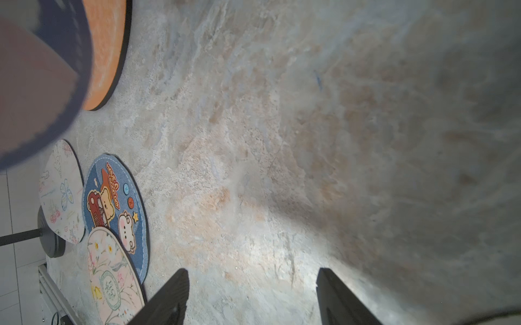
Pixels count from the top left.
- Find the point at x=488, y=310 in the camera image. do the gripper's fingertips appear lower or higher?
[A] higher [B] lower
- A
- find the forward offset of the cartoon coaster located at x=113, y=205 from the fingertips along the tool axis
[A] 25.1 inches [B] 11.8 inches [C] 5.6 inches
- C
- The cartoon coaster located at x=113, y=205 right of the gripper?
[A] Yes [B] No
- B
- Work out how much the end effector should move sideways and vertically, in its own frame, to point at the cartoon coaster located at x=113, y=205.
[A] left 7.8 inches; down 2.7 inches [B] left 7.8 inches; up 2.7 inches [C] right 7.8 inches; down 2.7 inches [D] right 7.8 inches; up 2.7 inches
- A
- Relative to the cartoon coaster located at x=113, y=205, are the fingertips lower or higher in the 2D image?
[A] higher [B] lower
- B
